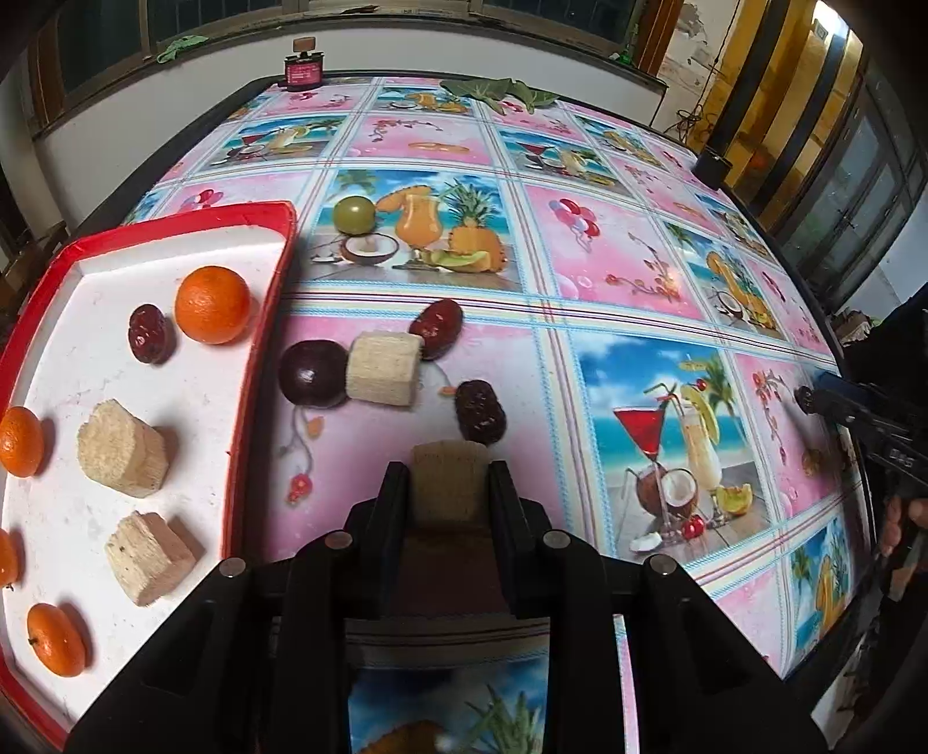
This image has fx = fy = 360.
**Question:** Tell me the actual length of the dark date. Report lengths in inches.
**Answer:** The real-world length of the dark date comes to approximately 1.0 inches.

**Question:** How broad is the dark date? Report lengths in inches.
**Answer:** Width-wise, the dark date comes in at 0.7 inches.

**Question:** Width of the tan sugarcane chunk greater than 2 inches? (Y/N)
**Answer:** N

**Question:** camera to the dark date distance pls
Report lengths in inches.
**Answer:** From the viewpoint of this photo, the dark date is 5.3 inches away.

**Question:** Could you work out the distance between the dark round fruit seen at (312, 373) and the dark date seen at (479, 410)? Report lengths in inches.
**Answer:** The Euclidean distance from the dark round fruit to the dark date measures 2.5 inches.

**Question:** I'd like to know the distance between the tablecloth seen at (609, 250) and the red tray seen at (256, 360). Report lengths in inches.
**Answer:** As the crow flies, the tablecloth to the red tray is 9.2 inches.

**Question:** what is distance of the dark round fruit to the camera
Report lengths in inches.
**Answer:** The depth of the dark round fruit is 4.9 inches.

